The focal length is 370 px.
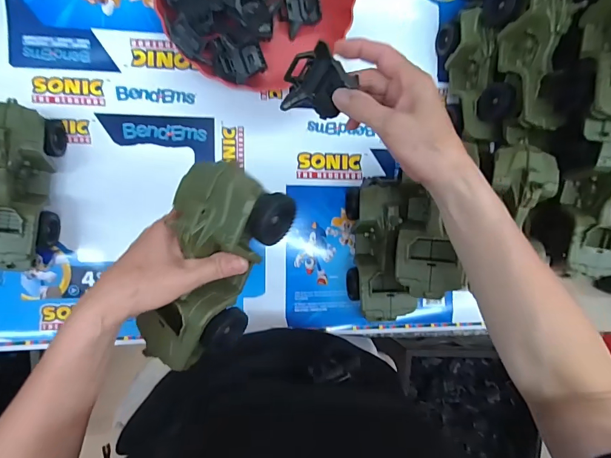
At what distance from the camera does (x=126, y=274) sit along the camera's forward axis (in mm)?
277

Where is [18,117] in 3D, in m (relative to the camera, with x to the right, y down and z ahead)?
(-0.319, -0.124, 0.401)

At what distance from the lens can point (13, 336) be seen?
467 mm

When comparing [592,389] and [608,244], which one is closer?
[592,389]

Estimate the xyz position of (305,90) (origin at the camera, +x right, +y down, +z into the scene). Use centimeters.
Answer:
(-0.1, -12.0, 32.7)

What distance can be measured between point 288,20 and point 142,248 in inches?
14.97

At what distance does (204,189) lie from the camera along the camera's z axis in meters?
0.29

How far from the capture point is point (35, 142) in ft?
1.31

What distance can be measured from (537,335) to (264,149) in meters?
0.38

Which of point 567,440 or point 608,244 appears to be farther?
point 608,244

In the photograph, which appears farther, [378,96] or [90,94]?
[90,94]

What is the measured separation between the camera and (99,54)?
47.2 cm

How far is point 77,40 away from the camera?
0.47m

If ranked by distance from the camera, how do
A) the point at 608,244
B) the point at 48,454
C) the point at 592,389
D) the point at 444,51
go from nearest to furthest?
1. the point at 48,454
2. the point at 592,389
3. the point at 608,244
4. the point at 444,51

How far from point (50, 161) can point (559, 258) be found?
2.100 ft

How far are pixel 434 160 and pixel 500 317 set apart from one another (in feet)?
0.47

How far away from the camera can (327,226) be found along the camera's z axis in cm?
53.4

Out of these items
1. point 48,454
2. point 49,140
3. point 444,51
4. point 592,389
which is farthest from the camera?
point 444,51

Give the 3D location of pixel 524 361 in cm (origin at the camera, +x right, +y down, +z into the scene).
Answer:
(17.9, 10.9, 31.1)

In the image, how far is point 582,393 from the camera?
0.28 meters

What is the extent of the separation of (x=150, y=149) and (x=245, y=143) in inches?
4.99

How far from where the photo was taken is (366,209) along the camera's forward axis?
47.7 centimetres
